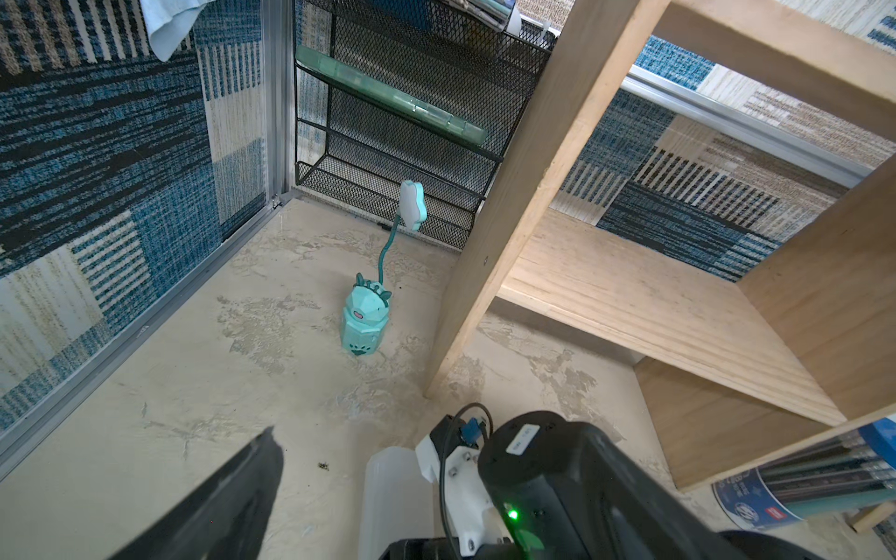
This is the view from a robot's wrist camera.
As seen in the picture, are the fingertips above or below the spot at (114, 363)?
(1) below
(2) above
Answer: 1
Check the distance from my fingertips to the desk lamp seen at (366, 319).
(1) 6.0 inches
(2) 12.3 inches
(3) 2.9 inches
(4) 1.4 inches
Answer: 2
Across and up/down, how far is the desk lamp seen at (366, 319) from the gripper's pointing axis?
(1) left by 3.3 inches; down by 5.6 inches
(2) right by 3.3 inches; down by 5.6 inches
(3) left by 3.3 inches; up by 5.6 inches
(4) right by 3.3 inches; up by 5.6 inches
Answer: 1
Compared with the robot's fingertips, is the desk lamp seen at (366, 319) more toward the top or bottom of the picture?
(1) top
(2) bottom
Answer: 1
